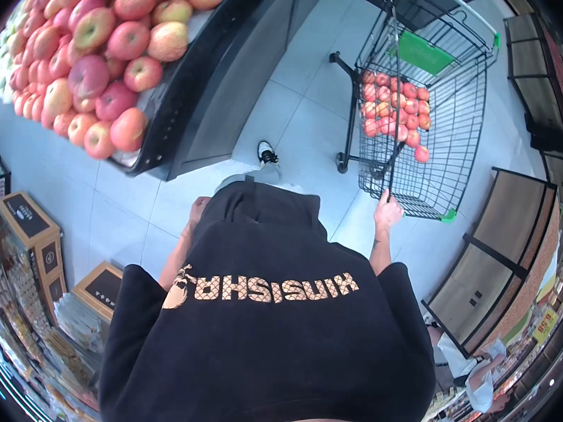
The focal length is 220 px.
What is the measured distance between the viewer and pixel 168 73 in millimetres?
301

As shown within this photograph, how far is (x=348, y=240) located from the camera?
1433mm

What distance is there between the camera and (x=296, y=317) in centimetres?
21.4

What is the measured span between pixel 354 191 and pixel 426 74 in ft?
2.81

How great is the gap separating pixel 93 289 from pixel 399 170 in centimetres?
197.4

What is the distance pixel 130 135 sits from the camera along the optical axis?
272 millimetres

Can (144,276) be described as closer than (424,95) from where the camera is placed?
Yes

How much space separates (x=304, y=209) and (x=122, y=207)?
1412mm

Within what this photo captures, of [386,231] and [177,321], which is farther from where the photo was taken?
[386,231]

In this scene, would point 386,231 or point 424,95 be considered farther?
point 424,95

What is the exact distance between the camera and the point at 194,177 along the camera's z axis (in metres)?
1.24

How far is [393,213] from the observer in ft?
1.88

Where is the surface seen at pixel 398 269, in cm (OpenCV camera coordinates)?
(21.5, 10.6, 34.5)

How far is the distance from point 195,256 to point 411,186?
955 mm

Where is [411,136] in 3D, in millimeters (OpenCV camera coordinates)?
(572, -328, 786)

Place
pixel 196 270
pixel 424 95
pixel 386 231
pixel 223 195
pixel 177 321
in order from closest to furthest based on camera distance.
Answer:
pixel 177 321, pixel 196 270, pixel 223 195, pixel 386 231, pixel 424 95

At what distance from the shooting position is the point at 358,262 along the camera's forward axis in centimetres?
32.2

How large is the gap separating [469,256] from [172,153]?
6.594ft

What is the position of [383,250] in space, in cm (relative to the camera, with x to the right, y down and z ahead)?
(25.0, 9.8, 48.3)

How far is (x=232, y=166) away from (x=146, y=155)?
3.013 ft

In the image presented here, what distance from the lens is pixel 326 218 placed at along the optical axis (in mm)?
1342

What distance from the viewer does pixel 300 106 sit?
1.19 m

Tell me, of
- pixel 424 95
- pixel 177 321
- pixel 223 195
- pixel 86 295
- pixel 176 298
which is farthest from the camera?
pixel 86 295
